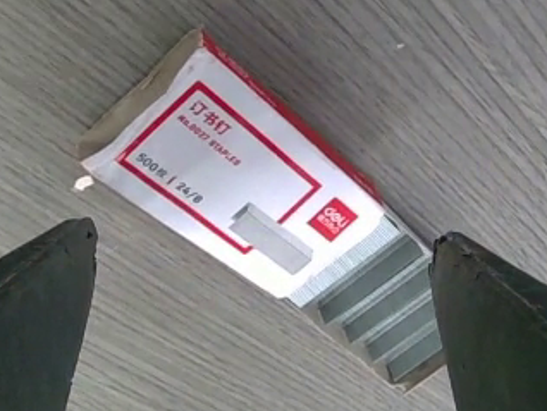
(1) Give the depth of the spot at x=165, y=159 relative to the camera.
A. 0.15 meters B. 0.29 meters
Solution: A.
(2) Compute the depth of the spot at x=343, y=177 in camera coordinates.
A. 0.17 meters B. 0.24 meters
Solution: A.
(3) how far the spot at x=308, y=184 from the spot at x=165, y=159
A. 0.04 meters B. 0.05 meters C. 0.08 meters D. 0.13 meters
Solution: A.
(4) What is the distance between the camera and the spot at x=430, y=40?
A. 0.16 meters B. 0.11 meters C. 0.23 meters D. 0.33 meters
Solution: A.
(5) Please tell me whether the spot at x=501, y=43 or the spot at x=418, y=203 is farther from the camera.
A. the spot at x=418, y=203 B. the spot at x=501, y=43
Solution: A.
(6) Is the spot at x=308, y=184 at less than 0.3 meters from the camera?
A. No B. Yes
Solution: B.
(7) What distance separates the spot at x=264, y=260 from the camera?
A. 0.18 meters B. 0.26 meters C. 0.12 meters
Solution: A.
